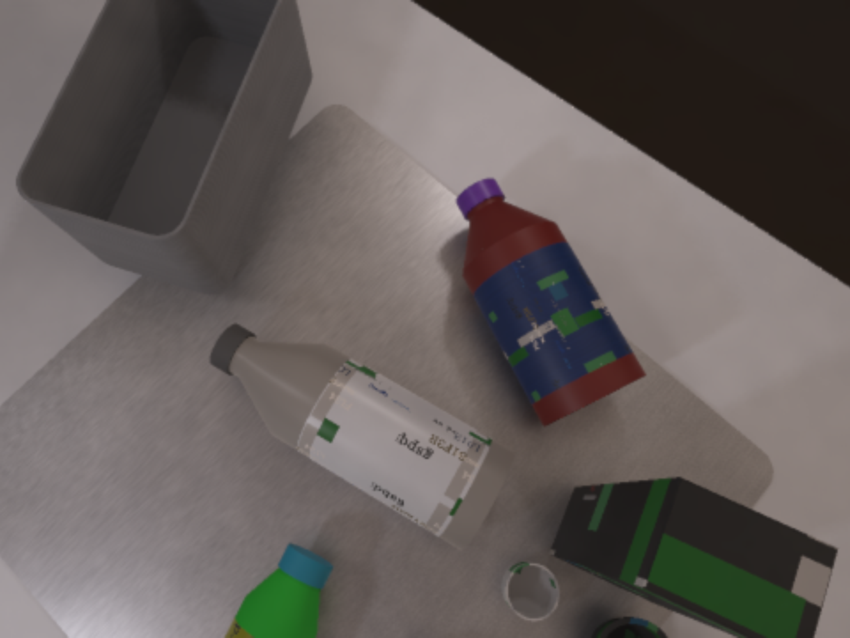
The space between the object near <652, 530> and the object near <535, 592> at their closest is 0.9 centimeters.
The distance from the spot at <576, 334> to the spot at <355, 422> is 13.5 centimeters.
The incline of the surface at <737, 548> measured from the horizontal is 0 degrees.
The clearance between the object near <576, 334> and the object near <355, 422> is 2.5 centimeters.
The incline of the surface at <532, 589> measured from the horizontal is 0 degrees.
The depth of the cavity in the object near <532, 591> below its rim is 1.9 centimeters.
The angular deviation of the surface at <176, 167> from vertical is 90 degrees.
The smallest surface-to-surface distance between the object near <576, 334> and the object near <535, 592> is 8.0 centimeters.
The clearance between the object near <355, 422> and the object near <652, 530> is 4.7 centimeters.
